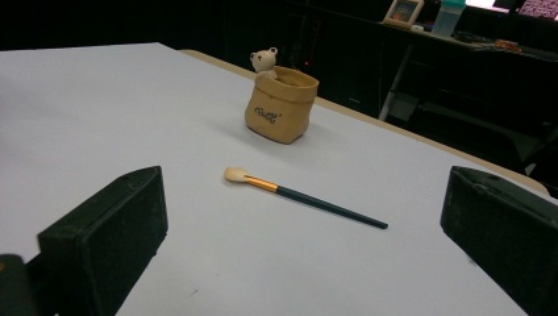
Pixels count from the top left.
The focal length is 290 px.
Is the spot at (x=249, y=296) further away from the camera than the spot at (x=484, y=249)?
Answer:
Yep
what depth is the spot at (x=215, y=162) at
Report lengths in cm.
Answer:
Roughly 30.6 cm
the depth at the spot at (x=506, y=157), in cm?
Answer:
Roughly 100.4 cm
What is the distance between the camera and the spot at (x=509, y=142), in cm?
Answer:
Roughly 112.2 cm
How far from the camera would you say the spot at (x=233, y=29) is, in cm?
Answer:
Roughly 159.4 cm
